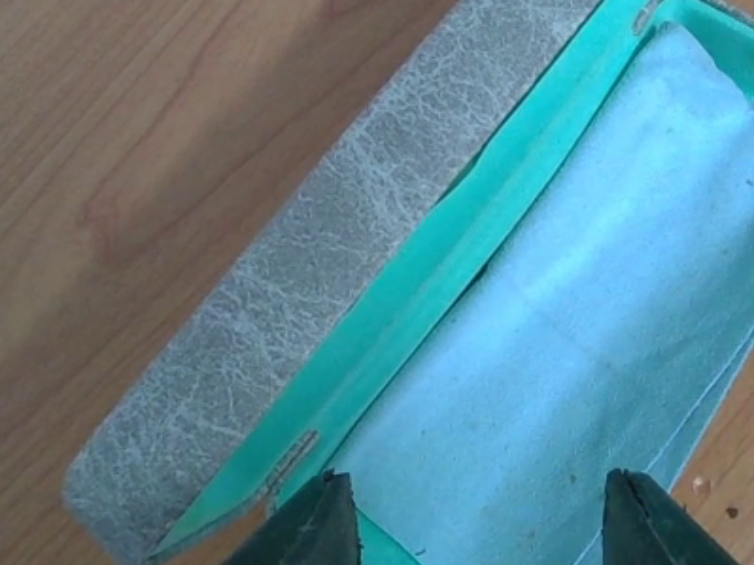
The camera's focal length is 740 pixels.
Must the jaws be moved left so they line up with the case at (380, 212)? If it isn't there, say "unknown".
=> yes
